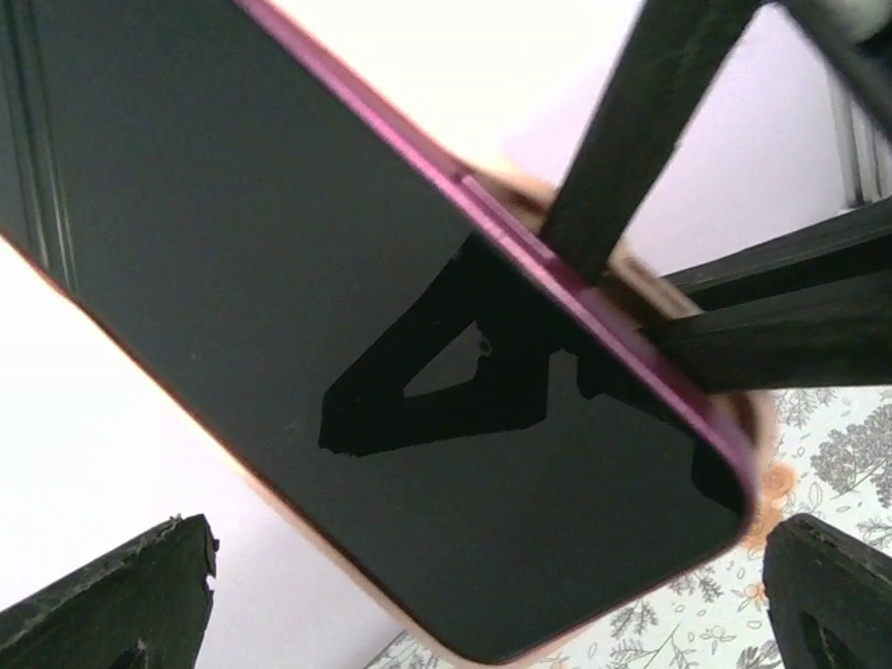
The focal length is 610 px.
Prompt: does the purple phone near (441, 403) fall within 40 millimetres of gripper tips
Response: yep

